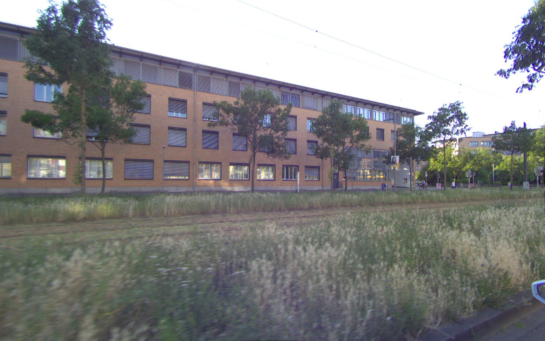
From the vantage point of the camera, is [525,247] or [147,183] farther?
[147,183]

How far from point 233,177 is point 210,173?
2873 mm

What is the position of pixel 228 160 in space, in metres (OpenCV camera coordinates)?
(-5.57, -1.42, 34.00)

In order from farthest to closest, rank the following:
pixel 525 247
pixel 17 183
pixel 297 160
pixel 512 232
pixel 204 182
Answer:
1. pixel 297 160
2. pixel 204 182
3. pixel 17 183
4. pixel 512 232
5. pixel 525 247

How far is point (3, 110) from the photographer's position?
23.8 meters

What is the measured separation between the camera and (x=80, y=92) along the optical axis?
36.7 feet

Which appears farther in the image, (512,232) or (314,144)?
(314,144)

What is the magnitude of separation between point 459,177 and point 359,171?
44149 millimetres

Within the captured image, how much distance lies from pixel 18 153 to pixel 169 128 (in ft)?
42.3

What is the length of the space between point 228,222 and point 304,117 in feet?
108

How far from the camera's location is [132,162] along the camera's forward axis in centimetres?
2889

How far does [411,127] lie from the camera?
40.3 metres

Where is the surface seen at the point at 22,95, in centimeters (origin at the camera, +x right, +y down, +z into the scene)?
(-2200, -649, 2440)

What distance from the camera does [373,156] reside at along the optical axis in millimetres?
47242

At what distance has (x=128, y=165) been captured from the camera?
28.7m

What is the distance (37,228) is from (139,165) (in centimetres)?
2290

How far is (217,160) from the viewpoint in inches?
1310

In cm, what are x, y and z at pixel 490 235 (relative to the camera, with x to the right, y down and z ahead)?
(376, 105, 487)

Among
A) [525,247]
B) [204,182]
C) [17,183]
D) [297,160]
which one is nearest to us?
[525,247]

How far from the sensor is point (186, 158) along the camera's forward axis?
1238 inches

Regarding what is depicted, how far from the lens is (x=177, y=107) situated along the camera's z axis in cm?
3126

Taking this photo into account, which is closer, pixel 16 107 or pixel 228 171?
pixel 16 107

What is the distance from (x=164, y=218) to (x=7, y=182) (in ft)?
77.2
